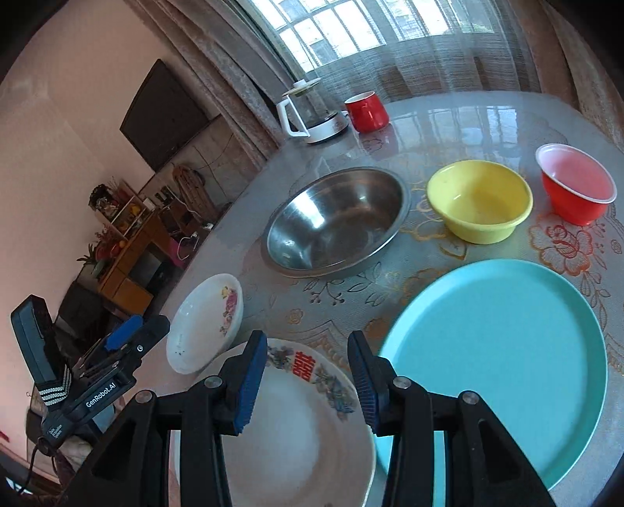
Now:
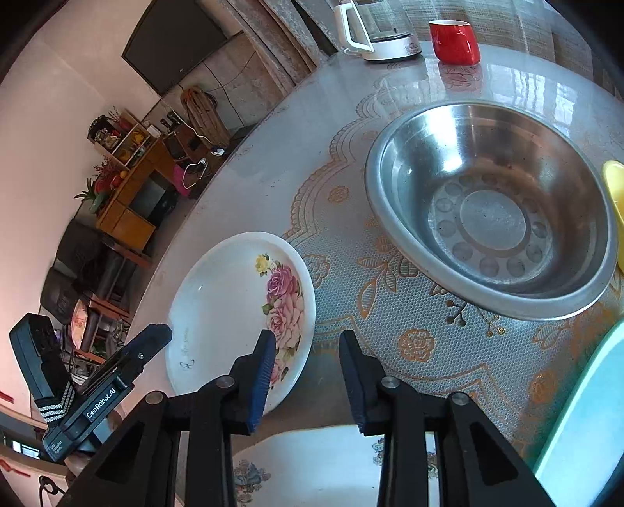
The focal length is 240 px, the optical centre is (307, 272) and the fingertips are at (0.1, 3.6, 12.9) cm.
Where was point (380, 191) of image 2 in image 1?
[270, 255]
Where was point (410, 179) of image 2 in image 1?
[292, 242]
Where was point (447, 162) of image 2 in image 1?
[315, 223]
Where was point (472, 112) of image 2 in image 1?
[326, 184]
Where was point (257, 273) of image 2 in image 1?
[222, 297]
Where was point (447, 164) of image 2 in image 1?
[316, 224]
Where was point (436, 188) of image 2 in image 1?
[313, 239]
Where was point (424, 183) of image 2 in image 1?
[304, 239]
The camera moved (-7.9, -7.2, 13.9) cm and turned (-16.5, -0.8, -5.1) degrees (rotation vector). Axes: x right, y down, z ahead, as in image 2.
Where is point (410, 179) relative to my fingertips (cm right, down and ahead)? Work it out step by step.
In image 1: (292, 242)
Lens distortion: too large to triangulate
Estimated depth ≈ 14.7 cm
Right of the camera ≈ 7.2 cm
Down from the camera ≈ -6.4 cm
From the fingertips = (right, down, depth) - fingertips = (7.2, -6.4, 14.7) - (0.1, 3.6, 12.9) = (7.1, -10.0, 1.8) cm
Between the fingers? no
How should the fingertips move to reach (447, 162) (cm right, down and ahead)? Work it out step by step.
In image 1: (315, 223)
Lens distortion: too large to triangulate
Estimated depth ≈ 15.2 cm
Right of the camera ≈ 11.1 cm
Down from the camera ≈ -8.7 cm
From the fingertips = (right, down, depth) - fingertips = (11.1, -8.7, 15.2) - (0.1, 3.6, 12.9) = (11.0, -12.3, 2.3) cm
Between the fingers? no
